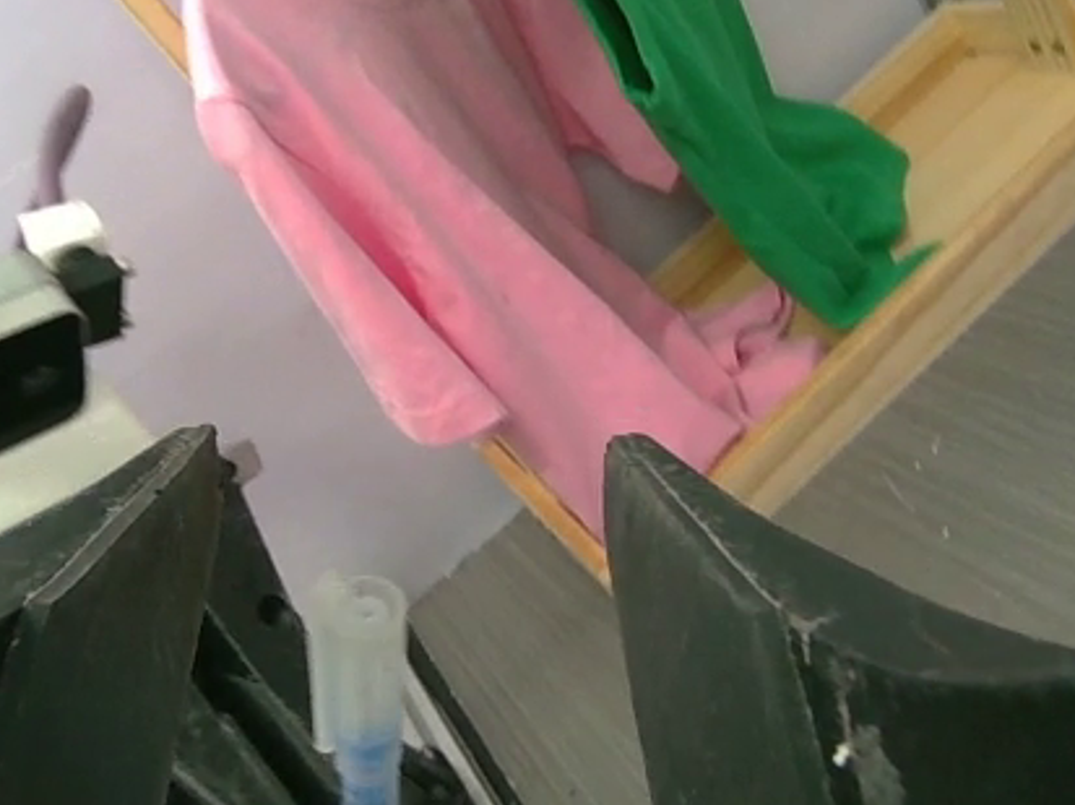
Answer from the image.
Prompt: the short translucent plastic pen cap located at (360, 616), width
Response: 0.015 meters

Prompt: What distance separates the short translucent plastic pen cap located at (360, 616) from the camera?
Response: 0.147 meters

